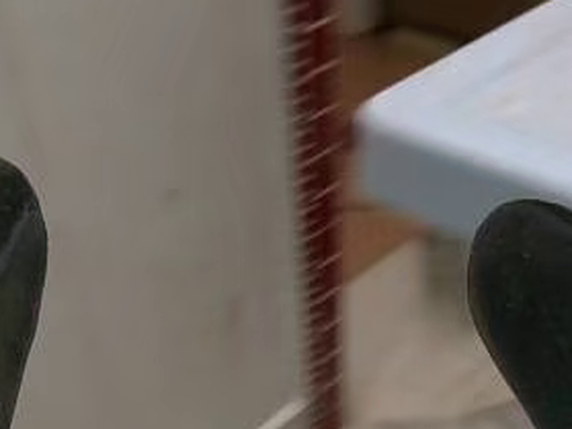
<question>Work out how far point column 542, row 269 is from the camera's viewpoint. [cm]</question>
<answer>9.4cm</answer>
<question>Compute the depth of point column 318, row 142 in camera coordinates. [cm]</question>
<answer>87.1cm</answer>
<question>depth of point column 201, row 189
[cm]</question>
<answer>78.7cm</answer>
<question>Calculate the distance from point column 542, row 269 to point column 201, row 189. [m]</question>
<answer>0.701m</answer>
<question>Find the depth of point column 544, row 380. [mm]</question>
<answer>93mm</answer>
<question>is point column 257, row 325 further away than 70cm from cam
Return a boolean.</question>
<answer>true</answer>
